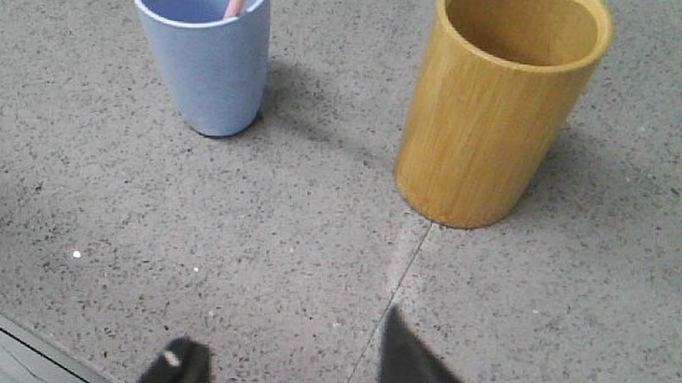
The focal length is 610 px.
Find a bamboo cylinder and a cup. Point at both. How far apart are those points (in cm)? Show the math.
Bamboo cylinder: pixel (520, 39), depth ≈ 34.1 cm
Cup: pixel (210, 57), depth ≈ 34.4 cm
Difference in the image plane ≈ 17.2 cm
Depth difference = 34.4 - 34.1 = 0.3 cm
Total distance = sqrt(difference in the image plane^2 + depth difference^2) = sqrt(17.2^2 + 0.3^2) = 17.2 cm
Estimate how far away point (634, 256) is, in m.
0.366
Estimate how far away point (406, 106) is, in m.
0.435
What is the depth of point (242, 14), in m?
0.329
